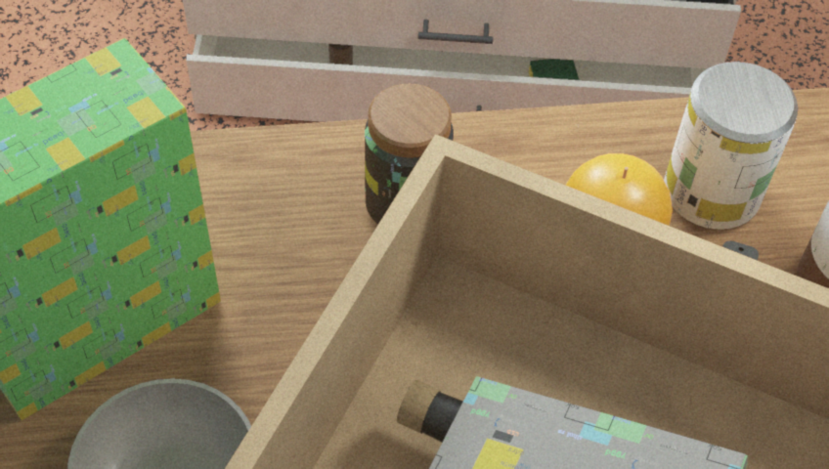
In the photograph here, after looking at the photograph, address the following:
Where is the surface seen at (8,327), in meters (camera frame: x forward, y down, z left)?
(0.766, 0.056, 0.245)

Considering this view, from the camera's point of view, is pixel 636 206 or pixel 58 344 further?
pixel 636 206

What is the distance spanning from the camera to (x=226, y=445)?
0.83m

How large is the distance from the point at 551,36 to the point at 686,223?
0.93 metres

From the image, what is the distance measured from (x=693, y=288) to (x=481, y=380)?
0.15m

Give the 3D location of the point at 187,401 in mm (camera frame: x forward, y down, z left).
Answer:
(833, 109, 149)

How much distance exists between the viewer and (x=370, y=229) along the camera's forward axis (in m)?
0.94

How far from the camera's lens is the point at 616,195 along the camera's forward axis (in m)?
0.88

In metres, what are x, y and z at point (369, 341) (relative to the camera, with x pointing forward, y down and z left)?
(0.835, 0.070, 0.030)

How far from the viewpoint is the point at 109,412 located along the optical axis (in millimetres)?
818

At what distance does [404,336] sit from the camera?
88.6cm

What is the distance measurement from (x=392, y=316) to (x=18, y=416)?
258mm

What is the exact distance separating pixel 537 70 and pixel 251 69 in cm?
45.4

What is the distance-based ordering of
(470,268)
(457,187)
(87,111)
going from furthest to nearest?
(470,268) → (457,187) → (87,111)

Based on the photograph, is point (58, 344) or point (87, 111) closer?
point (87, 111)

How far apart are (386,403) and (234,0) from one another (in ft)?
3.60

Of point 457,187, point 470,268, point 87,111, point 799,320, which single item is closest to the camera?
point 87,111

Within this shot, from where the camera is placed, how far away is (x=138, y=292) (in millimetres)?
828

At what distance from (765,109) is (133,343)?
46.2 centimetres

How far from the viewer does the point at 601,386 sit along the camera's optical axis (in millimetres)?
868

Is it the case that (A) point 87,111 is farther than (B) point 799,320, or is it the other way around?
(B) point 799,320

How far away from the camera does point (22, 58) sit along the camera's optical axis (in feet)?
6.77

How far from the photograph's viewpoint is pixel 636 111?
1016 mm
